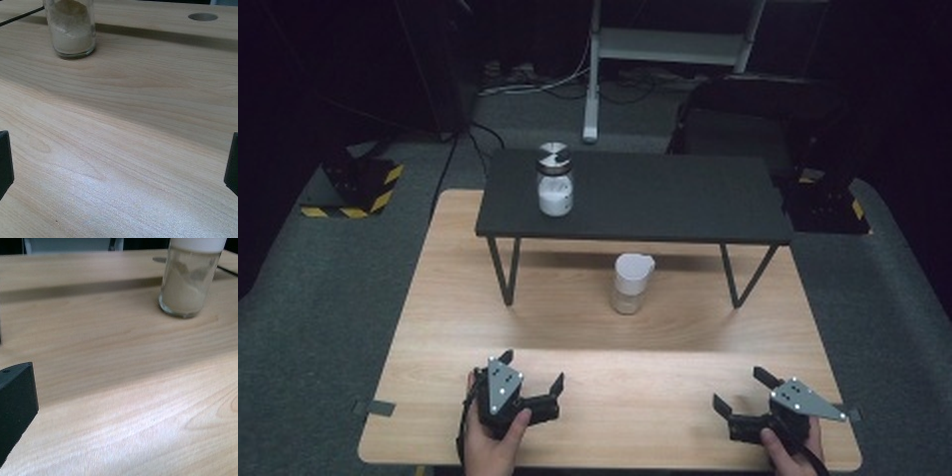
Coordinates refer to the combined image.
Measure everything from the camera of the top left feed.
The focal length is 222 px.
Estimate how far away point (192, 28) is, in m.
0.442
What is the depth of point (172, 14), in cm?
51.8
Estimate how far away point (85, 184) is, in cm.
18.2
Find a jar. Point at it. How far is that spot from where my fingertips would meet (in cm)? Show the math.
Where the fingertips would meet: at (115, 134), depth: about 11.2 cm
Jar: at (71, 28), depth: about 33.2 cm
Forward = object depth - fingertip depth = 33.2 - 11.2 = 22.0 cm
Right of the fingertips: about -4.9 cm
Down from the fingertips: about -14.8 cm
Distance = sqrt(forward^2 + right^2 + down^2) = sqrt(22.0^2 + (-4.9)^2 + (-14.8)^2) = 27.0 cm
